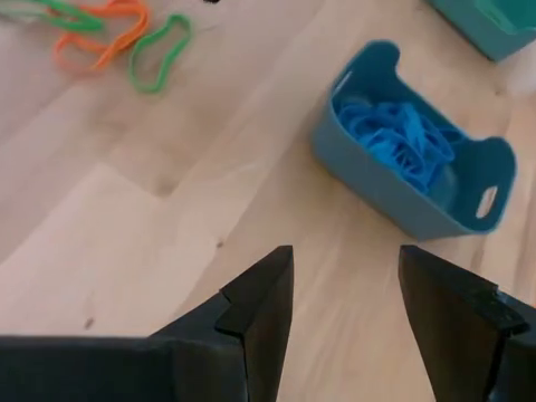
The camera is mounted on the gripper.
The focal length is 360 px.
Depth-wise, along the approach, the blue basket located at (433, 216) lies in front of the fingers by 13.6 centimeters.
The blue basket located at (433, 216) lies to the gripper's right.
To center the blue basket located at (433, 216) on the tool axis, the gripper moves 7.2 centimeters to the right and 3.8 centimeters down.
